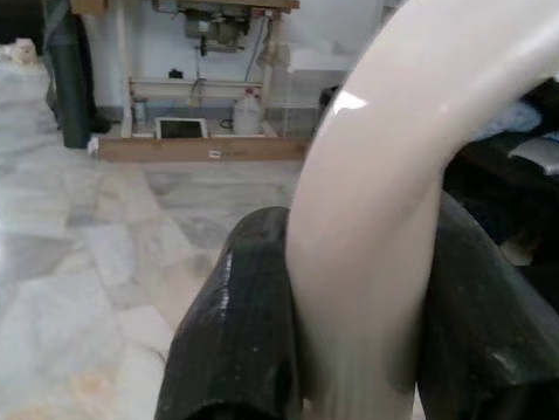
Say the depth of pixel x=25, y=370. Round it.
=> 106 cm.
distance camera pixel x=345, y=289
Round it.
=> 6 cm.
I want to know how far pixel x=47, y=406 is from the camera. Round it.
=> 98 cm.
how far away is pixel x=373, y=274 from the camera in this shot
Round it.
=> 6 cm.
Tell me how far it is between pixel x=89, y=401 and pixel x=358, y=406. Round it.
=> 108 cm.
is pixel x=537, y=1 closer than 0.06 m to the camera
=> No.
